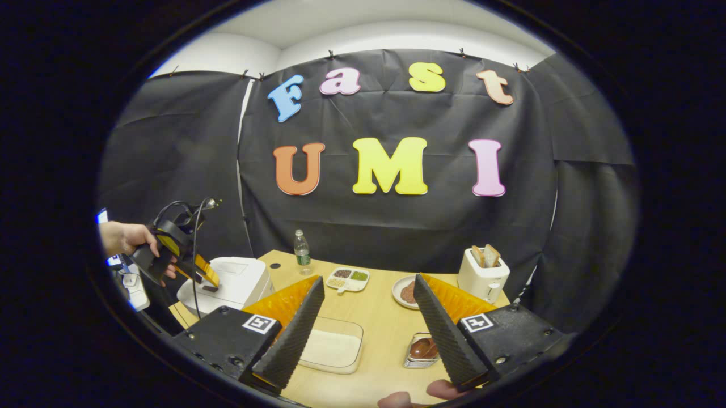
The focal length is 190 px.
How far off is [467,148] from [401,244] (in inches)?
24.52

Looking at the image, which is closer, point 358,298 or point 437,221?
point 358,298

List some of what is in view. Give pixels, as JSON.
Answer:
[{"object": "chopstick holder", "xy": [417, 363]}, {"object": "rice container", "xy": [332, 351]}]

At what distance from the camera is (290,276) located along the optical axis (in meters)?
0.693

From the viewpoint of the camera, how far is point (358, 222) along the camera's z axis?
0.892 metres

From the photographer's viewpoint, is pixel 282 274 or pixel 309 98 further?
pixel 309 98

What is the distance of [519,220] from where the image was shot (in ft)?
2.185

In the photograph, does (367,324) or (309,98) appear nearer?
(367,324)

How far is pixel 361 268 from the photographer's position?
772mm

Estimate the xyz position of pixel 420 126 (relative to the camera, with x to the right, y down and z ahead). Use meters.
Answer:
(0.275, -0.451, 0.780)

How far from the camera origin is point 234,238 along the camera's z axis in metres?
0.964

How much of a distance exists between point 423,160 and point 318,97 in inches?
28.07

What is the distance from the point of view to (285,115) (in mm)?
861

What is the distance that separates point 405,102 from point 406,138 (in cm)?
24.1

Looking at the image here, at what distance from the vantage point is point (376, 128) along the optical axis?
2.717ft

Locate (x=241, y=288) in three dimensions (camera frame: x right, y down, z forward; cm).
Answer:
(-29.1, 21.7, 31.5)

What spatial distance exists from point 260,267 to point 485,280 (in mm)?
656

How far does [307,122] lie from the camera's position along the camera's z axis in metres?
0.864
